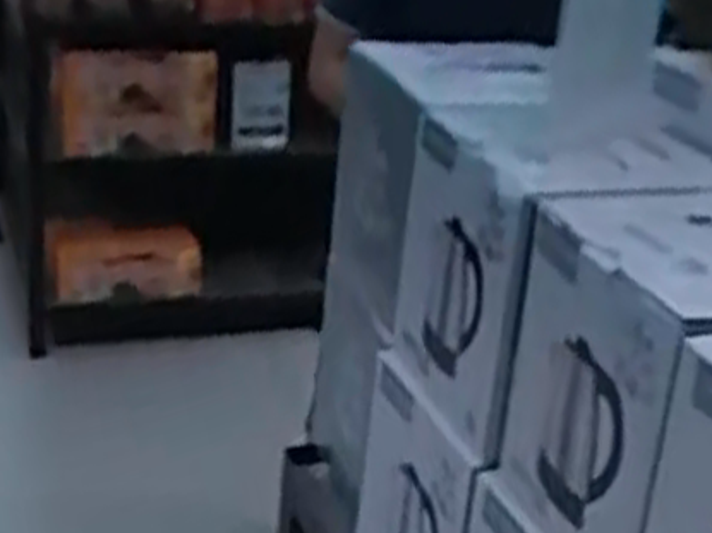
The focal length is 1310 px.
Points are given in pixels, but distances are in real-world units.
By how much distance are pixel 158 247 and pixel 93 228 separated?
0.476 ft

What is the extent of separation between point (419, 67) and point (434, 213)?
0.489ft

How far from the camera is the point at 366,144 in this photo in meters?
1.069

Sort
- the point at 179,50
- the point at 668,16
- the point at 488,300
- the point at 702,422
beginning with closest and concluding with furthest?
the point at 702,422, the point at 488,300, the point at 668,16, the point at 179,50

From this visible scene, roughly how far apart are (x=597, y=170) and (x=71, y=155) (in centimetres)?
191.0

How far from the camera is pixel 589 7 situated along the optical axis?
93.8cm

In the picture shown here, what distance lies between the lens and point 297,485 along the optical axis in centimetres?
127.9

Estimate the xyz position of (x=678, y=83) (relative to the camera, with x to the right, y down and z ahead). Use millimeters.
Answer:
(260, -148, 1053)

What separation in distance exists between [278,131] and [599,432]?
211.7cm

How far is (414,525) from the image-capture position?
1002 mm

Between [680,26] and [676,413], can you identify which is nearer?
[676,413]

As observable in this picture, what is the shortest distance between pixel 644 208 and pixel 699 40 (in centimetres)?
27.0

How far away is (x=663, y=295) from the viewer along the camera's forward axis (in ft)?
2.320

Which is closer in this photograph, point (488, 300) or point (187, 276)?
point (488, 300)

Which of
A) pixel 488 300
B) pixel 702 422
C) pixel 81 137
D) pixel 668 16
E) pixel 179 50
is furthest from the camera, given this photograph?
pixel 179 50

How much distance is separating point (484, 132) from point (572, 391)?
24.4 centimetres

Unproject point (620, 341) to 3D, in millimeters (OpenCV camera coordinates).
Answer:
(148, 42, 727)

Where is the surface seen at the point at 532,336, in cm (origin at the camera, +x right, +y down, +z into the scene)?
(11.3, 4.5, 83.2)

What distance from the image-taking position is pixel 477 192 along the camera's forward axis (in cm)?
88.9

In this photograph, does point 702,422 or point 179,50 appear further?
point 179,50

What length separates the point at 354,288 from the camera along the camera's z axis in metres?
1.205

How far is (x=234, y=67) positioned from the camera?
9.228ft

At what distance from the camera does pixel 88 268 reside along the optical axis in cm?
280.7
